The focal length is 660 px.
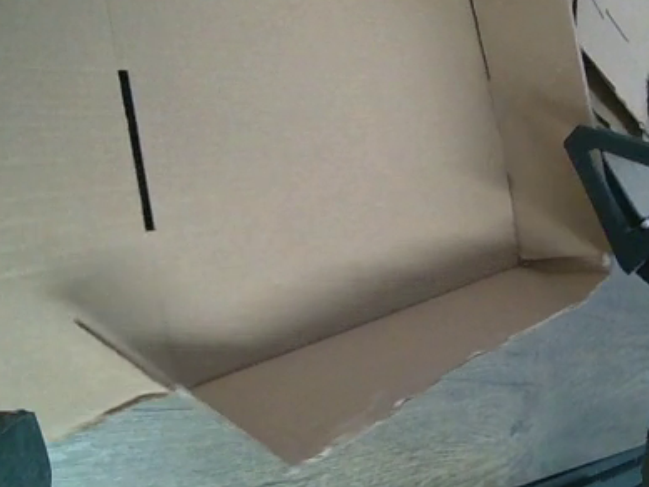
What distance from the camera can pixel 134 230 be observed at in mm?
245

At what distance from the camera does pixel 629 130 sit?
590 millimetres

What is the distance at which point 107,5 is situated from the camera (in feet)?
0.775

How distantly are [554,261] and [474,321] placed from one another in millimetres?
113

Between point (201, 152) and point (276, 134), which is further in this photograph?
point (276, 134)

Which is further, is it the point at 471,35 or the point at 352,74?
the point at 471,35

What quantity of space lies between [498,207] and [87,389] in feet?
0.893

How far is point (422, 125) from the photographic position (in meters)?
0.361

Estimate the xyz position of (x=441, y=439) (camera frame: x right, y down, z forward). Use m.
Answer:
(0.074, 0.124, 0.419)

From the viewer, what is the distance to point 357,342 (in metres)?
0.305

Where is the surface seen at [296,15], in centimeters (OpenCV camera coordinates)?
(-1.3, -10.5, 29.7)

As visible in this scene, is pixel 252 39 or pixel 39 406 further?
pixel 252 39

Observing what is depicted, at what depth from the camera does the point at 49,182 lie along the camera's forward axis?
225 mm

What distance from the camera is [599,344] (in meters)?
0.602

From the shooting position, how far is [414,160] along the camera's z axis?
35.5 centimetres

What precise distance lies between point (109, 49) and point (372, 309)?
0.576 ft

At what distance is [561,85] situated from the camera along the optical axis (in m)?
0.379

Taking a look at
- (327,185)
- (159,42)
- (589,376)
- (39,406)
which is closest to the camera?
(39,406)

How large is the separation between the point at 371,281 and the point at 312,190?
0.059 meters

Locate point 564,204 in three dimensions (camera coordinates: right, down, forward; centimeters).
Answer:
(14.8, -2.4, 39.7)

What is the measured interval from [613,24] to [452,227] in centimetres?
32.7

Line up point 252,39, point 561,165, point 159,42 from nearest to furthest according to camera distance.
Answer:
point 159,42 < point 252,39 < point 561,165

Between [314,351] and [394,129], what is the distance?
0.411 ft
